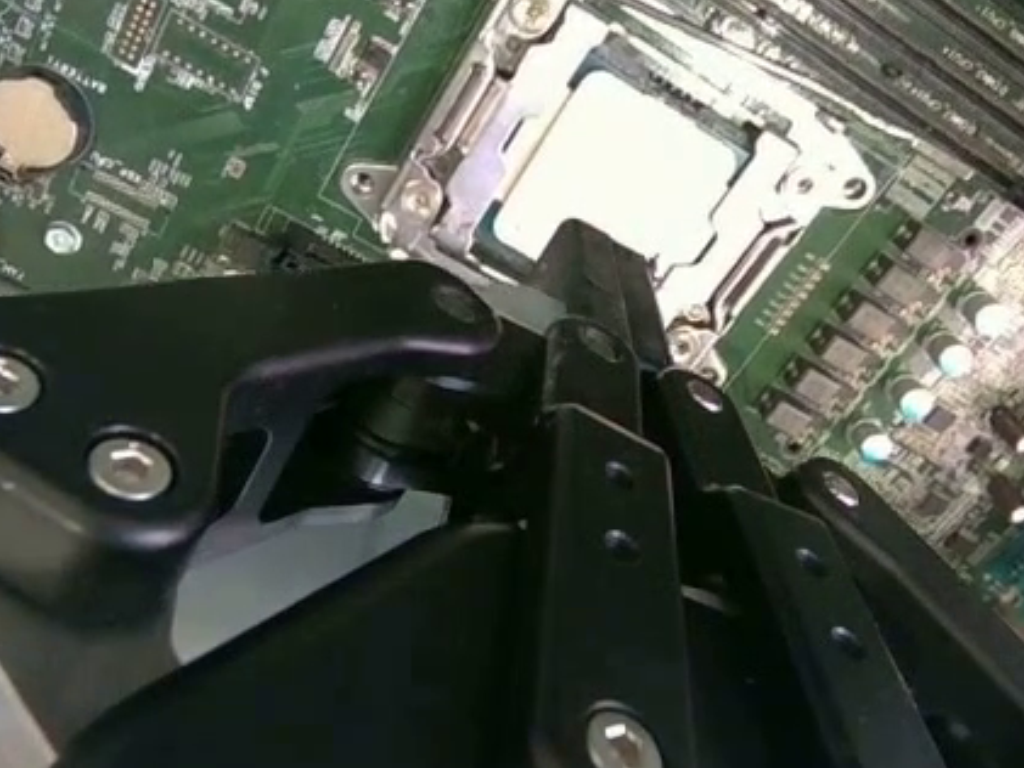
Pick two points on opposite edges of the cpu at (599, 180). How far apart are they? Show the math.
Actual size ≈ 4.3 cm
Edges: (537, 149), (709, 235)
Size in the image = sqrt((709 - 537)^2 + (235 - 149)^2) = 192 px
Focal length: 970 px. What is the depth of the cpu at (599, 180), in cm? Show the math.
Depth = focal length * actual size / size in the image = 970 * 4.3 / 192 = 21.7 cm
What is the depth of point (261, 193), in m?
0.217
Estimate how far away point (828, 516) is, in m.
0.112
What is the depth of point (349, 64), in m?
0.204
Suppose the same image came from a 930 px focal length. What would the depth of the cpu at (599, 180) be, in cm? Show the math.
Depth = focal length * actual size / size in the image = 930 * 4.3 / 192 = 20.8 cm
